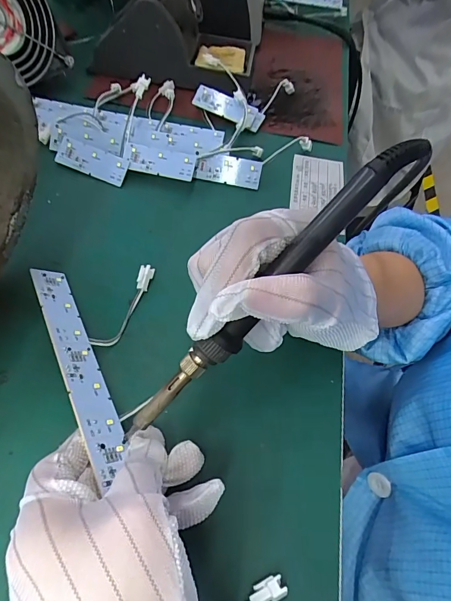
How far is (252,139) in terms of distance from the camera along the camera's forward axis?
0.382 metres

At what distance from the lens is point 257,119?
15.89 inches

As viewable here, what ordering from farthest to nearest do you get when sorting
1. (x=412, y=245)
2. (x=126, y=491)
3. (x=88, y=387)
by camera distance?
1. (x=412, y=245)
2. (x=88, y=387)
3. (x=126, y=491)

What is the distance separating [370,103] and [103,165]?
0.785 meters

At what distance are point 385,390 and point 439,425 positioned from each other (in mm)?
154

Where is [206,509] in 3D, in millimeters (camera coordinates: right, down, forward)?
(-9, 103, 190)

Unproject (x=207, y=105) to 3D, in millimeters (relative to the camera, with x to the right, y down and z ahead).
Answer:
(-18, -202, 399)

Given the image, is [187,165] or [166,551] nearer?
[166,551]

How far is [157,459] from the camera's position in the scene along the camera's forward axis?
0.675ft

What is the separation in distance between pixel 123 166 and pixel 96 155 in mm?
27

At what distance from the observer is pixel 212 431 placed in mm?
238

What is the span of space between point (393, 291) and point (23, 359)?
260 millimetres

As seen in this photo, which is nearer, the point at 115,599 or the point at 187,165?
the point at 115,599

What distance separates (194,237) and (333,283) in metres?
0.179

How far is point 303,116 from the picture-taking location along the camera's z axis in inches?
17.17

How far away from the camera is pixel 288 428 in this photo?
0.815 feet

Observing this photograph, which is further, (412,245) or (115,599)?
(412,245)

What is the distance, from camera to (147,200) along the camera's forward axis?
0.337 m

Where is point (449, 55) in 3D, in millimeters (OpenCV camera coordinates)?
(476, -522, 819)

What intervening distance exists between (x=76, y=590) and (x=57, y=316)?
159 mm

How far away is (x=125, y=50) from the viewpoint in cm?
46.7

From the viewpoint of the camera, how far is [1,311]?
0.278 meters

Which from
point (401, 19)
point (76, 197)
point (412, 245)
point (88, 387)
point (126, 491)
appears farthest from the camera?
point (401, 19)
